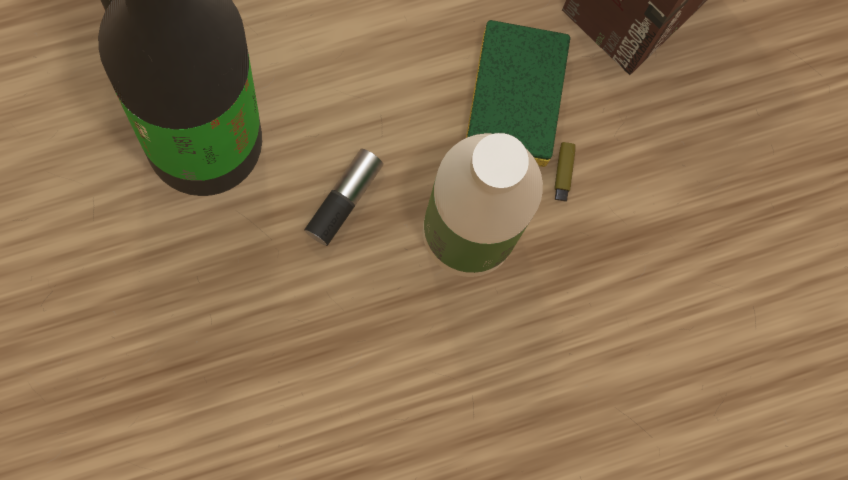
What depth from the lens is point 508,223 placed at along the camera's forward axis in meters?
0.779

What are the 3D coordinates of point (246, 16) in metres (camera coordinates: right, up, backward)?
(-0.118, 0.149, -0.930)

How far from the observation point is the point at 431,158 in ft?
3.012

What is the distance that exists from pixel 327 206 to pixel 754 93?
0.299 m

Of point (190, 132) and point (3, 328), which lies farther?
point (3, 328)

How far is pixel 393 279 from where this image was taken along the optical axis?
2.951 ft

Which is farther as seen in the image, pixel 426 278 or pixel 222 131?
pixel 426 278

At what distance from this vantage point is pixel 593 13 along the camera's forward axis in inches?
35.81

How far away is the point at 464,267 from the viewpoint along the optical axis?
87.5cm

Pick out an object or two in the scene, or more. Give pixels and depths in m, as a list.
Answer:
- battery [344,197]: 0.890 m
- plug [564,171]: 0.914 m

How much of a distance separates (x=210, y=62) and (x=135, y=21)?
0.161ft

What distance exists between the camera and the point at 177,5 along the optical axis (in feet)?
2.152

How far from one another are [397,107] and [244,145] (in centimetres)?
12.4

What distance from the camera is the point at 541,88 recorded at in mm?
907

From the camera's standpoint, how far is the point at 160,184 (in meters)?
0.903

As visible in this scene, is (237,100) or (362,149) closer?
(237,100)

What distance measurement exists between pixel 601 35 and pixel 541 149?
9.2 cm

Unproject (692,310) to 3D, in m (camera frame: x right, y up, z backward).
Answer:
(0.174, -0.046, -0.908)
